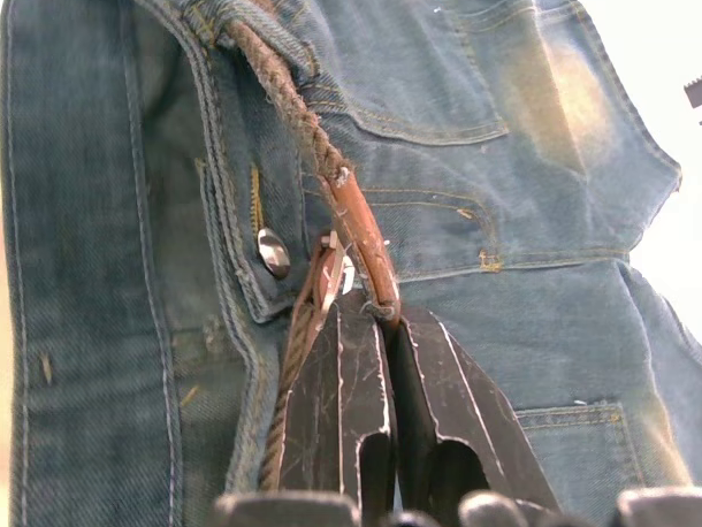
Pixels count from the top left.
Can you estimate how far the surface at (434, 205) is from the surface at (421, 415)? Around 16.6 cm
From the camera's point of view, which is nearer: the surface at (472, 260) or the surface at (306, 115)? The surface at (306, 115)
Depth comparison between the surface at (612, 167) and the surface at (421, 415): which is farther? The surface at (612, 167)
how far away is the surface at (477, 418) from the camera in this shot Around 6.4 cm
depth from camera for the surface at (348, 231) Around 8.5 cm
